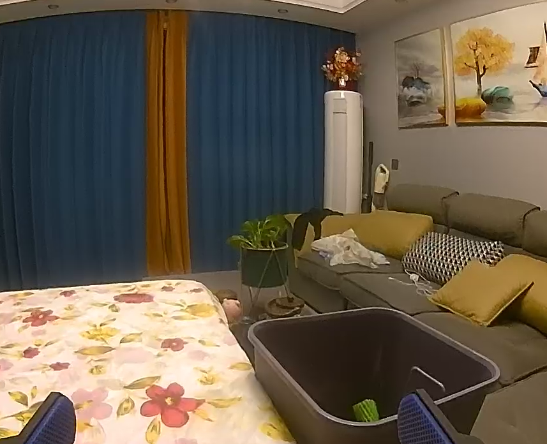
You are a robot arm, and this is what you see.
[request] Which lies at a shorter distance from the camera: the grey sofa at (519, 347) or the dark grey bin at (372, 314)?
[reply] the dark grey bin
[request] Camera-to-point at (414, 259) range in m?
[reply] 2.34 m
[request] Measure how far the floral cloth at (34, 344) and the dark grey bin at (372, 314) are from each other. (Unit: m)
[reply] 0.50 m
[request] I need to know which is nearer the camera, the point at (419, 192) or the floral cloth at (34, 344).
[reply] the floral cloth at (34, 344)
